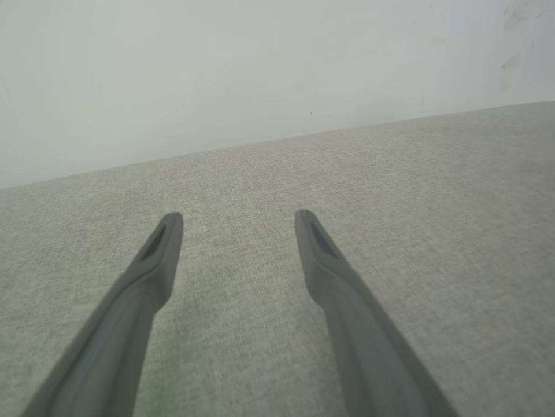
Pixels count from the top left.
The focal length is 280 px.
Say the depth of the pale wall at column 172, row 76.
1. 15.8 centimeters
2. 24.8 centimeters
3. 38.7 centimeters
3
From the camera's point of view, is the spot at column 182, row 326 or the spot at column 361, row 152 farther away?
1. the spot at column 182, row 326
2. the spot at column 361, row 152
2
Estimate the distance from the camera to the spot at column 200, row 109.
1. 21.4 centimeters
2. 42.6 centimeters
2
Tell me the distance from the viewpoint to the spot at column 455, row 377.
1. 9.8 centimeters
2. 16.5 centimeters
1
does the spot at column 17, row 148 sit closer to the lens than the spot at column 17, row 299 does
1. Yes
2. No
2
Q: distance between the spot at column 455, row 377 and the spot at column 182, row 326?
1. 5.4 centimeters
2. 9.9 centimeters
2
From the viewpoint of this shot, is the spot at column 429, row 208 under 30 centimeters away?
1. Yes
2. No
1
